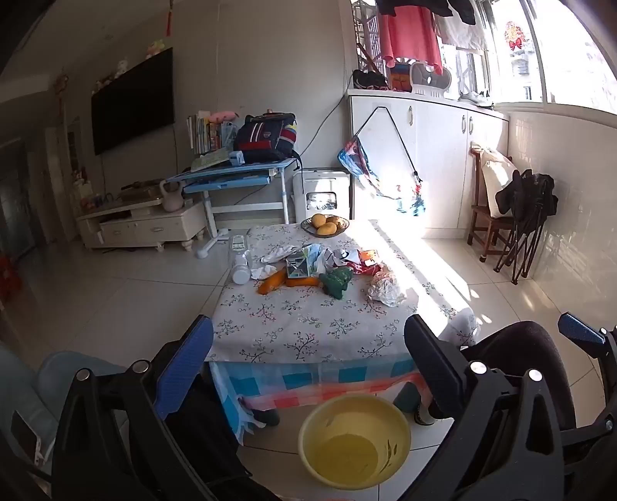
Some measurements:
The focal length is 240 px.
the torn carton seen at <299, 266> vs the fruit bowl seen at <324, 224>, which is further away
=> The fruit bowl
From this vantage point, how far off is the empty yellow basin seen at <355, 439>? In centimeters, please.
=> 46.2 cm
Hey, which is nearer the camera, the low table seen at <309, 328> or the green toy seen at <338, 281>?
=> The low table
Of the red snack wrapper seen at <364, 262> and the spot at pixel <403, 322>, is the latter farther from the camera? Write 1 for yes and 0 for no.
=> 0
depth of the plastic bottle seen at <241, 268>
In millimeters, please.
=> 502 mm
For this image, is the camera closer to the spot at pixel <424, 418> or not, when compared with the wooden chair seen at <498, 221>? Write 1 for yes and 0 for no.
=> 1
